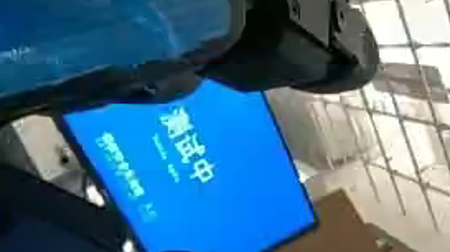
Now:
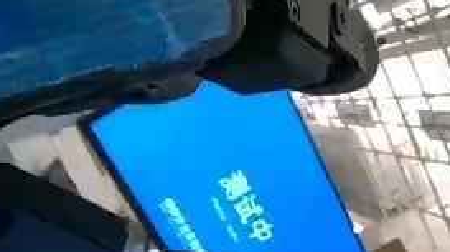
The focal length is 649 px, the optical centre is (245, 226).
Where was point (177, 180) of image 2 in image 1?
[116, 115]
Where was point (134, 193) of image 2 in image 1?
[74, 132]
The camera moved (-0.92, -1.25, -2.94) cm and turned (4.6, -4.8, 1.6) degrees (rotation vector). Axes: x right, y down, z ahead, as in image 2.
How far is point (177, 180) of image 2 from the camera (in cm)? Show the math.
In image 1: (116, 115)
Lens distortion: small
With the camera's turn undone = (116, 115) rotated by (-4.6, 4.8, -1.6) degrees = (171, 172)
Disparity in y = 172 − 180 = -8 px, too small to triangulate
Depth ≈ 122.1 cm
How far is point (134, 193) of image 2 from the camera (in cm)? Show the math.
In image 1: (74, 132)
Lens distortion: small
With the camera's turn undone = (74, 132) rotated by (-4.6, 4.8, -1.6) degrees = (130, 190)
Disparity in x = 130 − 134 = -4 px, too small to triangulate
Depth ≈ 120.3 cm
